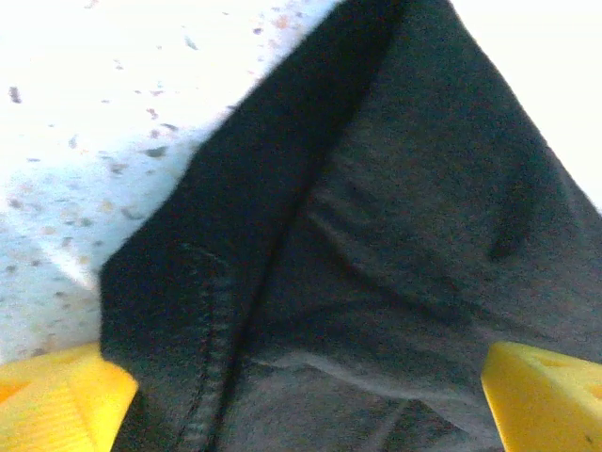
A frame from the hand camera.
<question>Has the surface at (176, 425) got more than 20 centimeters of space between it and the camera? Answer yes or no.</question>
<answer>No</answer>
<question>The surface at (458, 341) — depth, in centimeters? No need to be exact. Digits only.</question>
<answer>13</answer>
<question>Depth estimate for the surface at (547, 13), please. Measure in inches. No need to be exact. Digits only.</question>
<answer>4</answer>
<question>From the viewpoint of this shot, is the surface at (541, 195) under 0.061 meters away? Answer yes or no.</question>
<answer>No</answer>
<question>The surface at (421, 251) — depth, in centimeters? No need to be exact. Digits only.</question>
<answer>12</answer>
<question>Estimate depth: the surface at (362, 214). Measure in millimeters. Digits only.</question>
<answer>106</answer>
